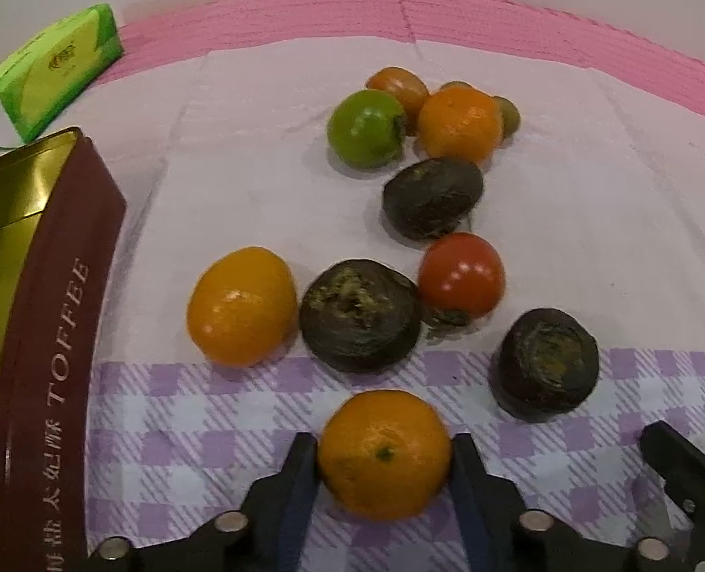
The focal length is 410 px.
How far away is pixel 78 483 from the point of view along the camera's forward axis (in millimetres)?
112

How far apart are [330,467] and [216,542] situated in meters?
0.041

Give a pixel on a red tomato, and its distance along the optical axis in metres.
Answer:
(461,274), 0.127 metres

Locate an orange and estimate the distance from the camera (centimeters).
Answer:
[383,453], 9.7 centimeters

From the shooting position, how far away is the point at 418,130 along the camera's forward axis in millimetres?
178

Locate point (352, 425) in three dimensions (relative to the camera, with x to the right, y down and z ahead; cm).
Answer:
(0.0, 3.7, 10.3)

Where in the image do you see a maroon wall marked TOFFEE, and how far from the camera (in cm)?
(50,353), 11.2 cm

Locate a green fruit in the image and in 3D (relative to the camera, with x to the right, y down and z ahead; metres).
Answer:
[366,127], at (0.005, -0.067, 0.162)

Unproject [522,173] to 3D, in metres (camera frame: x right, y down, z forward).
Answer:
(0.083, -0.059, 0.186)

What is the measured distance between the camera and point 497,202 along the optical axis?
6.87 inches

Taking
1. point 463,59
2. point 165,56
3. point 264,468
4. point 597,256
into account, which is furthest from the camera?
point 165,56

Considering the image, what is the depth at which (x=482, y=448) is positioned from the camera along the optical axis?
0.395ft

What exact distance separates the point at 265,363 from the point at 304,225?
0.200 feet

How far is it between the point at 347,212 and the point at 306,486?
11.2cm

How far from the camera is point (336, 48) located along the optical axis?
253mm

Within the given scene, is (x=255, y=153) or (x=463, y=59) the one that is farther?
(x=463, y=59)

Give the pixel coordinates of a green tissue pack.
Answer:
[50,70]

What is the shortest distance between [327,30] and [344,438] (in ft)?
0.966

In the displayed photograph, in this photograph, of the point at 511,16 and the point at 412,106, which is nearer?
the point at 412,106

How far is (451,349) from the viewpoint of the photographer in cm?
13.8

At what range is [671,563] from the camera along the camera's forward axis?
1.81 inches

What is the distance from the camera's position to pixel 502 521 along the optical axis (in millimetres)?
72
